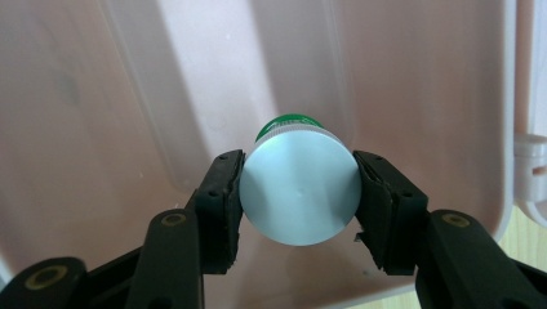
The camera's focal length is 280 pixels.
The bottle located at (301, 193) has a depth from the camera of 7.3 centimeters.
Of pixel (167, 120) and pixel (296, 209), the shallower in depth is pixel (296, 209).
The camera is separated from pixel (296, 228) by 7.6 centimeters.
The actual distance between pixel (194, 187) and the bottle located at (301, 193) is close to 15.1 centimeters.
